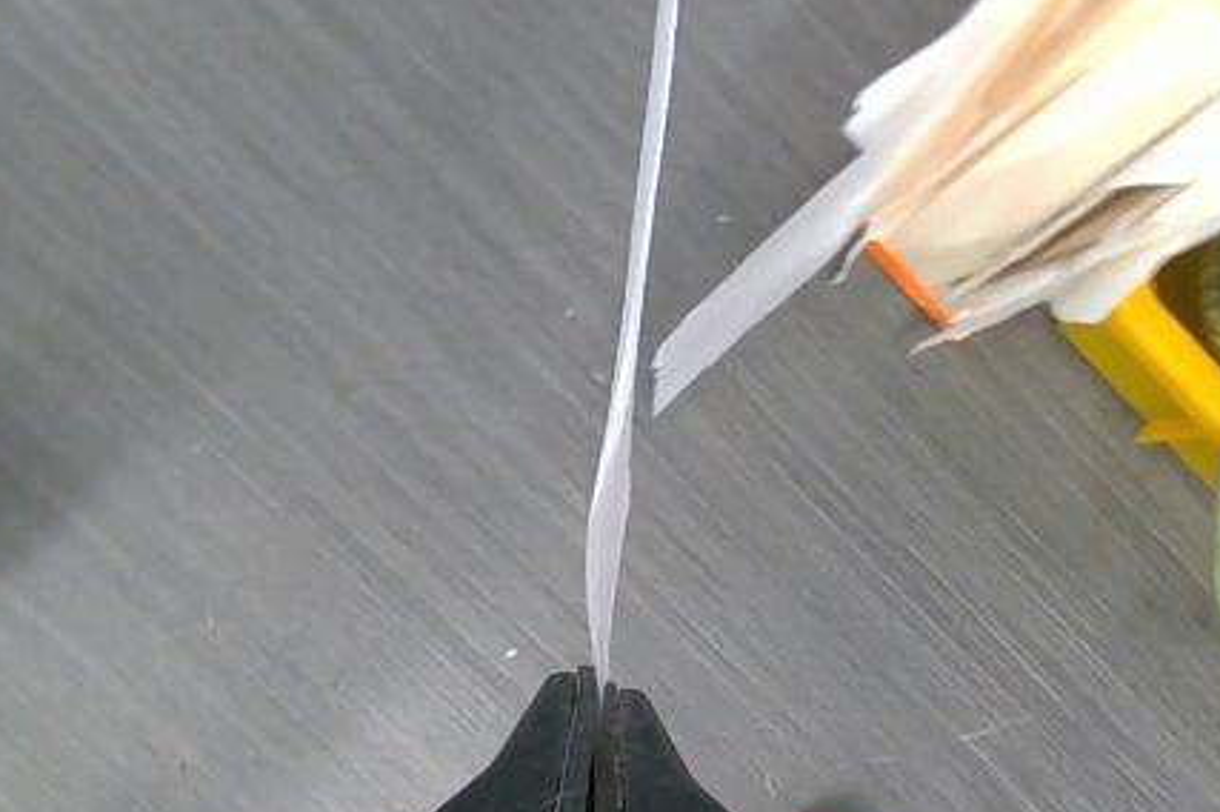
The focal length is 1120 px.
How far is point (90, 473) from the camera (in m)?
0.331
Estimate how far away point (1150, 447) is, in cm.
38.0
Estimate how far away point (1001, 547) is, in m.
0.375
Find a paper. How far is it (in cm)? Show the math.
Pixel: (1107, 107)
Edges: (969, 12), (1178, 251)
Size in pixels = sqrt((1178 - 969)^2 + (251 - 12)^2) = 317 px
Physical size: about 7.4 cm
Distance from the camera = focal length * physical size / size in pixels = 1120 * 7.4 / 317 = 26.1 cm
